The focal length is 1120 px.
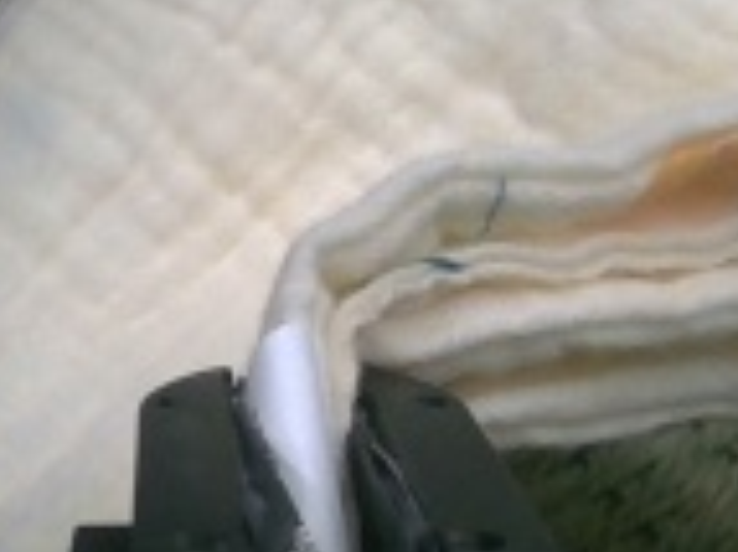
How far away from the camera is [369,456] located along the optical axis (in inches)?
3.63

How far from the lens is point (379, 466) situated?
0.089 meters

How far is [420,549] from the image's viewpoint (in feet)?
0.254

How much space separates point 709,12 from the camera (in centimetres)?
14.8

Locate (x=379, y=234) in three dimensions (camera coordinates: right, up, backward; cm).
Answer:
(0.1, 0.4, -11.4)

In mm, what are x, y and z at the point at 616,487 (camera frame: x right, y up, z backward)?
(49, -43, -232)

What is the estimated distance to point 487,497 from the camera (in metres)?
0.083

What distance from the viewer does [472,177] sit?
115 mm

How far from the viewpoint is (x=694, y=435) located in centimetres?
23.9

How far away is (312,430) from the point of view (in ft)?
0.313

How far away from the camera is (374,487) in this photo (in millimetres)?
89
